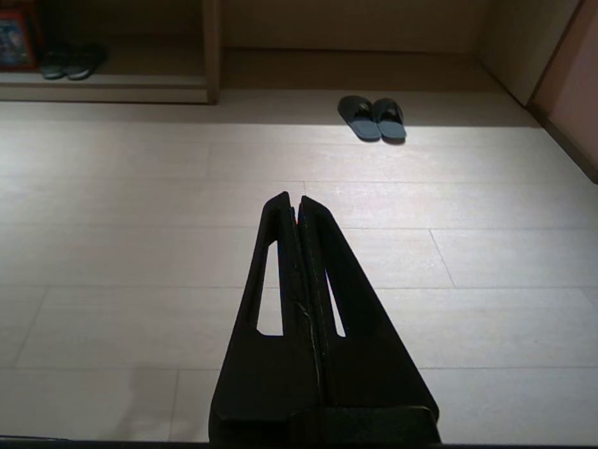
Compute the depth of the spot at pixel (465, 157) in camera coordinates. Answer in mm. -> 1389 mm
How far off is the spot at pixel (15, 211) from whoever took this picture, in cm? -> 102.1 cm
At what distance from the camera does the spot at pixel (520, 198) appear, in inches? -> 49.5 in
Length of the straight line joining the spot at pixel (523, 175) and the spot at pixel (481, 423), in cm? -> 85.5 cm
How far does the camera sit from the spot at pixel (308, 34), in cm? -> 188.8 cm
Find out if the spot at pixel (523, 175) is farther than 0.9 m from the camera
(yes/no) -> yes
